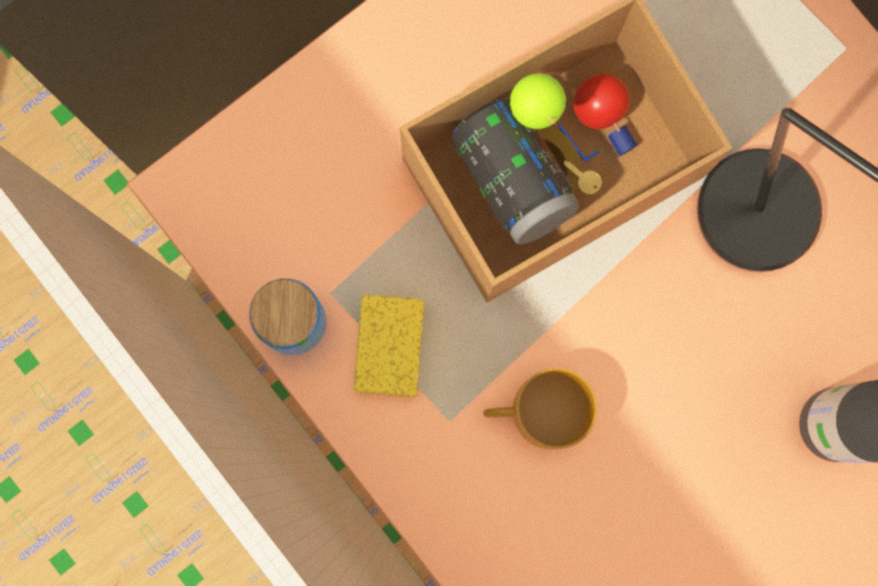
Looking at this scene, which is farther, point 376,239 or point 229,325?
point 229,325

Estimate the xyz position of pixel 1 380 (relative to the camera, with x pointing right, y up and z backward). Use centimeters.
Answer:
(-74.9, -14.9, -247.6)

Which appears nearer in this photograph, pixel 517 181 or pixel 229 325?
pixel 517 181

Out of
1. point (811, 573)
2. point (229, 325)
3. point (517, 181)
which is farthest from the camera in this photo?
point (229, 325)

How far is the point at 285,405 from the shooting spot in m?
2.47

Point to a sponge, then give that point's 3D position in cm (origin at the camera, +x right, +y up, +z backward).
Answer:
(389, 345), at (-5.7, -6.1, -166.8)

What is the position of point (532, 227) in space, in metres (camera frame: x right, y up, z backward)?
(0.103, 0.072, -1.586)

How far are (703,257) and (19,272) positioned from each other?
1295 mm

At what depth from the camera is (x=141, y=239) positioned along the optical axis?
2505mm

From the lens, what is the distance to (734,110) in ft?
5.71

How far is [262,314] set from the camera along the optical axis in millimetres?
1591

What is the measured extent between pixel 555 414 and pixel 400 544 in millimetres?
828

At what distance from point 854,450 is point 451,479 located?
459mm

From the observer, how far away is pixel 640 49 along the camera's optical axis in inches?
65.55

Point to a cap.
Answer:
(622, 140)

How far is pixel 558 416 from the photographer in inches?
66.81

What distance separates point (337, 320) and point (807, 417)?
0.56m

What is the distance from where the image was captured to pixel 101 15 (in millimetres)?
1761

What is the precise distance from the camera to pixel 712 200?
171.0 centimetres
